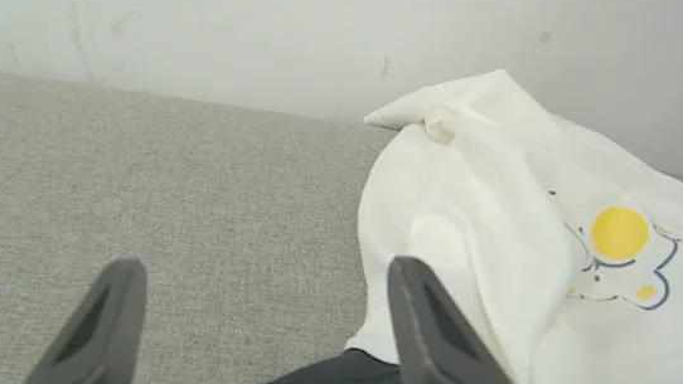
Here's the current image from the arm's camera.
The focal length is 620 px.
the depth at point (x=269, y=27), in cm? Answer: 50.9 cm.
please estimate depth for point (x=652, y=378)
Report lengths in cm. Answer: I'd estimate 23.5 cm.
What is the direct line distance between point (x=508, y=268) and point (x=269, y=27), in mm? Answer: Roughly 337 mm.
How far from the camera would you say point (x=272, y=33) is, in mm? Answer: It's 512 mm away.
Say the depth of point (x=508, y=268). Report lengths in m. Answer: Maybe 0.242 m.
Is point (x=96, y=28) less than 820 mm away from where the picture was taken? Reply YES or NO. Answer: YES
